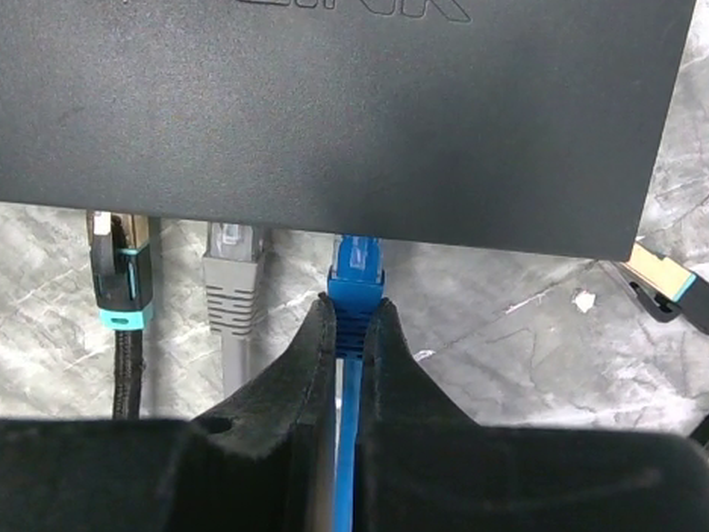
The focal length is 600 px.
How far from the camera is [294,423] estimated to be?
7.7 cm

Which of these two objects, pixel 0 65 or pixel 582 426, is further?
pixel 582 426

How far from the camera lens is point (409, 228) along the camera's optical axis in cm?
12.4

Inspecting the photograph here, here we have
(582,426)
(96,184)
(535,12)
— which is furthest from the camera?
(582,426)

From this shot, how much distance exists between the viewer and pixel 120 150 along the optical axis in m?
0.12

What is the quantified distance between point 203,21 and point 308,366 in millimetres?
67

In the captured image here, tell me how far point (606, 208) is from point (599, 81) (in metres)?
0.03

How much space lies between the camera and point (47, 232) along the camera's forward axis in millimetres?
158

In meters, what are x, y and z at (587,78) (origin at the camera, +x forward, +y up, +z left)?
(0.109, 0.035, -0.044)

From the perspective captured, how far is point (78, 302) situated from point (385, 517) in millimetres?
155

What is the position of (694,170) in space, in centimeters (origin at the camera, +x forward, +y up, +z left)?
(13.9, 2.3, -8.2)

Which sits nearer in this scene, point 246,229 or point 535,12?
point 535,12

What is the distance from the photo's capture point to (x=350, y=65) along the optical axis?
112mm

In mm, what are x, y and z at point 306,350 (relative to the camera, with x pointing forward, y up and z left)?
(108, -15, 8)

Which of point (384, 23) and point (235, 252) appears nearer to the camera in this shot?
point (384, 23)

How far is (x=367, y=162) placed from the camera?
119 mm

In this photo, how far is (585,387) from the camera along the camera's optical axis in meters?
0.17

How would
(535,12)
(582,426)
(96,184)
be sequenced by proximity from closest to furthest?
(535,12) < (96,184) < (582,426)

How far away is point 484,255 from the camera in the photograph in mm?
152

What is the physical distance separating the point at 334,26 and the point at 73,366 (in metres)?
0.12

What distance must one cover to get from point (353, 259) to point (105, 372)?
0.280 feet

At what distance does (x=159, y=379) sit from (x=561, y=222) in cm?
11.9

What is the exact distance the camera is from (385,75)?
4.41 inches
